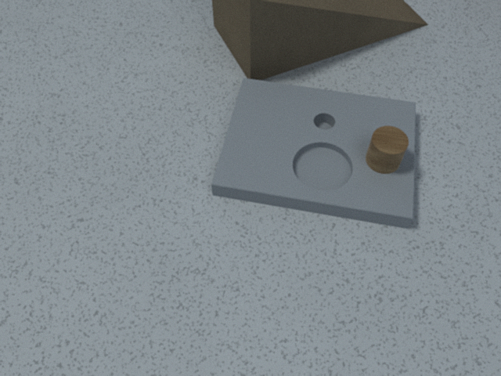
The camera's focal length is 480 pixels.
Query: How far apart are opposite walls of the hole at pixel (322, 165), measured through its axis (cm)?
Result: 3.6 centimetres
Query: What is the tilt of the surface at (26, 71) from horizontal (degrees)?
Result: 0 degrees
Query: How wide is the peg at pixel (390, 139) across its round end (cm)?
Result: 2.1 centimetres
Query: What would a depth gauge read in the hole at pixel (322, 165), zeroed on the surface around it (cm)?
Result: 0.5 centimetres
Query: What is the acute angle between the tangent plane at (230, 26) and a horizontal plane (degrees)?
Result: 90 degrees
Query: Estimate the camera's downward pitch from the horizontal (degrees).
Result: 57 degrees
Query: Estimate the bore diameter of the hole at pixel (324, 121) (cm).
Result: 1.4 centimetres
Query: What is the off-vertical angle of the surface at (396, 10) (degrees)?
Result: 66 degrees
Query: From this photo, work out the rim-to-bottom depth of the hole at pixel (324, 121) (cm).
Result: 0.9 centimetres
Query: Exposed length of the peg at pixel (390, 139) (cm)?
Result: 2.0 centimetres
